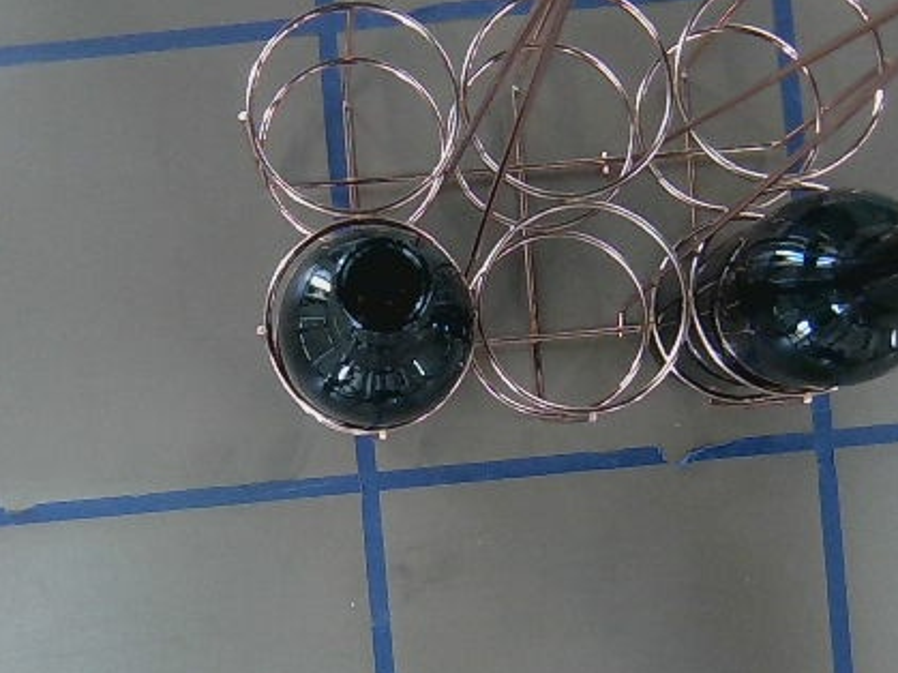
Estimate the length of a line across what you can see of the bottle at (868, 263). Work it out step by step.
True size ≈ 6.5 cm
Edges: (868, 193), (870, 377)
Size in pixels = √((870 - 868)² + (377 - 193)²) = 184 px
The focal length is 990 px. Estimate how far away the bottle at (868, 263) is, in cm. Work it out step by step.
Depth = focal length × true size / size in pixels = 990 × 6.5 / 184 = 35.0 cm
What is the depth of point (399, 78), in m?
0.513
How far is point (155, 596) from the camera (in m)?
0.518
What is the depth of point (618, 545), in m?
0.517
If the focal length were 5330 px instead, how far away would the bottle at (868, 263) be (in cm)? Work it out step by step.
Depth = focal length × true size / size in pixels = 5330 × 6.5 / 184 = 188.3 cm
